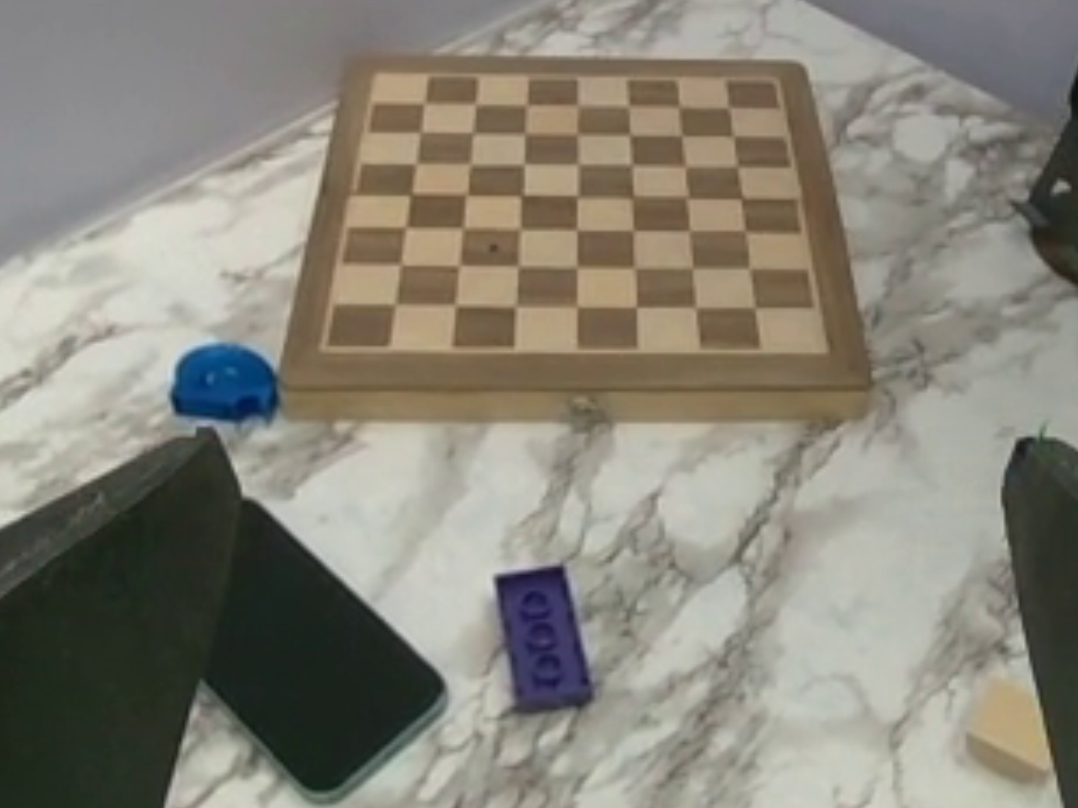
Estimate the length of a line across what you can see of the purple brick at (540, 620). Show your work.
Actual size ≈ 6.1 cm
Endpoints: (532, 572), (556, 707)
Size in pixels = √((556 − 532)² + (707 − 572)²) = 137 px
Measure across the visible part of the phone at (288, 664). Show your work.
Actual size ≈ 6.7 cm
Endpoints: (239, 717), (355, 595)
Size in pixels = √((355 − 239)² + (717 − 595)²) = 168 px
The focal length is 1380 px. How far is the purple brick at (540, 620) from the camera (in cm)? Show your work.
Depth = focal length × actual size ÷ size in pixels = 1380 × 6.1 ÷ 137 = 61.4 cm
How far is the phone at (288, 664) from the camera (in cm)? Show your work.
Depth = focal length × actual size ÷ size in pixels = 1380 × 6.7 ÷ 168 = 55.0 cm
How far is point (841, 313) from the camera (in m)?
0.713
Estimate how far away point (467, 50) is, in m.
0.923
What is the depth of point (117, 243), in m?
0.758
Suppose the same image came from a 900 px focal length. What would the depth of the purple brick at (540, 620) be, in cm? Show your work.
Depth = focal length × actual size ÷ size in pixels = 900 × 6.1 ÷ 137 = 40.1 cm
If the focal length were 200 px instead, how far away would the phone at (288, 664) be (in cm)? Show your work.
Depth = focal length × actual size ÷ size in pixels = 200 × 6.7 ÷ 168 = 8.0 cm
